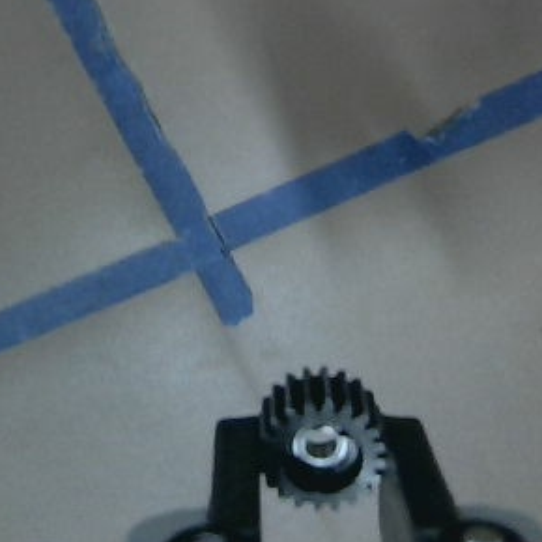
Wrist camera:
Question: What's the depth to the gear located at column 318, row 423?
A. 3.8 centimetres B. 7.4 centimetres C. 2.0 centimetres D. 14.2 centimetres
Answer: D

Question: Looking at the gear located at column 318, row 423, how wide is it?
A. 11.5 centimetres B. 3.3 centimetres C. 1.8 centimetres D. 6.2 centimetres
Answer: C

